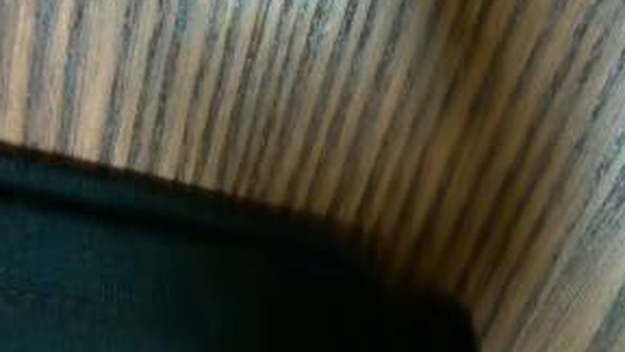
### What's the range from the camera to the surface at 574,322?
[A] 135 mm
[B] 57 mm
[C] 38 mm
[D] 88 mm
[D] 88 mm

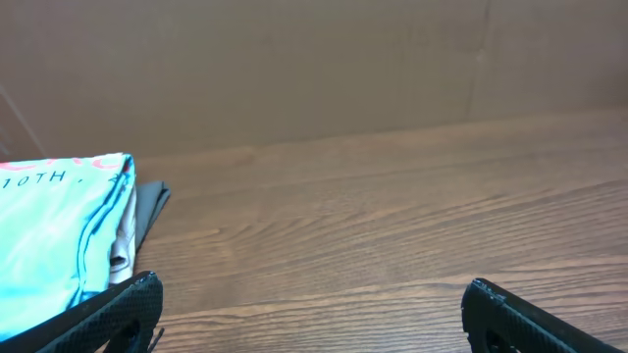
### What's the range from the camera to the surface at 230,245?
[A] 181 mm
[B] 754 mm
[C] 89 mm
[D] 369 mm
[D] 369 mm

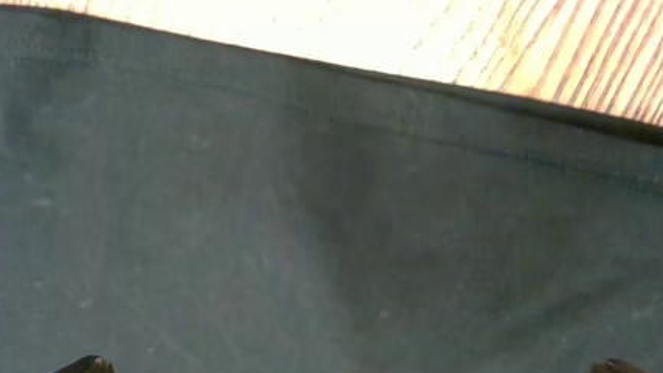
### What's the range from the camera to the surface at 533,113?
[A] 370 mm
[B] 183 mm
[B] 183 mm

